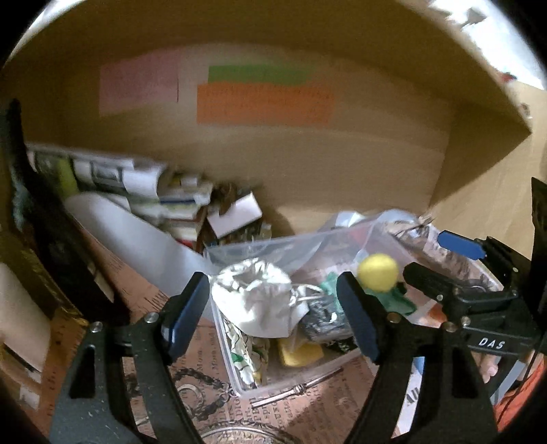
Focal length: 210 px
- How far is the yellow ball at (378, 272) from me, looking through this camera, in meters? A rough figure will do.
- The distance from the camera to the yellow ball at (378, 272) is 0.20 meters.
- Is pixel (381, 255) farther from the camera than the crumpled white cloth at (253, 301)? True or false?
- true
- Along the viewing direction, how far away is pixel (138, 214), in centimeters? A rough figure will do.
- Pixel (138, 214) is at a depth of 20 centimeters.
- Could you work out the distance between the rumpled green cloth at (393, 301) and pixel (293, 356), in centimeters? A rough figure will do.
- As the crow flies, the rumpled green cloth at (393, 301) to pixel (293, 356) is 12 centimeters.
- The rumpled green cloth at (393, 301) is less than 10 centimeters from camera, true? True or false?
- false
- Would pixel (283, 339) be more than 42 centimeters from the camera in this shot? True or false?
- false
